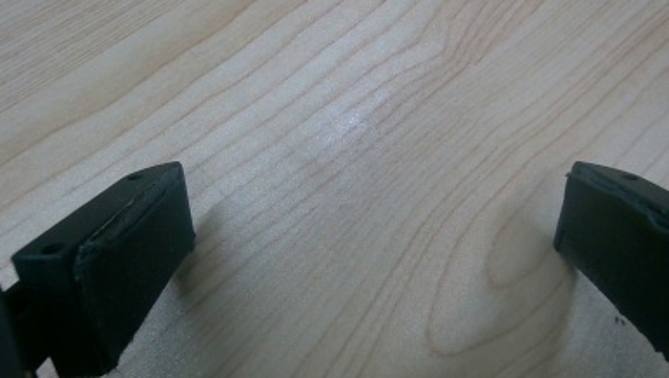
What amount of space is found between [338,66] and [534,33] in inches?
2.62

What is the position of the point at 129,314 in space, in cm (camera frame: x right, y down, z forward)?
(-3.5, 2.2, 6.6)

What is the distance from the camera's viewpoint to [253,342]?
3.70 inches

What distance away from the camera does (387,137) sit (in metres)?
0.110

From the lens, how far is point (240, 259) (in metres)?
0.101

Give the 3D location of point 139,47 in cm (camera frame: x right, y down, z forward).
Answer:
(-6.3, -4.6, 12.2)

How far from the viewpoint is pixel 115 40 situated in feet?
0.405

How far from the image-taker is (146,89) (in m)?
0.117

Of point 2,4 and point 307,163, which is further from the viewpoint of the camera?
point 2,4

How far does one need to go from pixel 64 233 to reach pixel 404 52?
102 millimetres

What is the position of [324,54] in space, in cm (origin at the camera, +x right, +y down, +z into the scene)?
(-0.3, -4.3, 12.0)

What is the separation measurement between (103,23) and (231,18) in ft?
0.140

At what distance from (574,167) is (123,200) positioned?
0.303 feet

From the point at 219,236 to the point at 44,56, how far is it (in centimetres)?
8.6

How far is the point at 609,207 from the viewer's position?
71 mm

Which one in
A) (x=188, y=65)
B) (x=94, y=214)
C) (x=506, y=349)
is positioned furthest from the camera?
(x=188, y=65)

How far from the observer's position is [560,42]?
0.394 ft

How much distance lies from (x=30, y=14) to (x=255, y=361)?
0.135 metres

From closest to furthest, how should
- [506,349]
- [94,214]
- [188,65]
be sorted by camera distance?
[94,214] → [506,349] → [188,65]

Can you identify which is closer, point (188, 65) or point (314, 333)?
point (314, 333)

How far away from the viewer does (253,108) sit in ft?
0.376

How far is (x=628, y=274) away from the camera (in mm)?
68
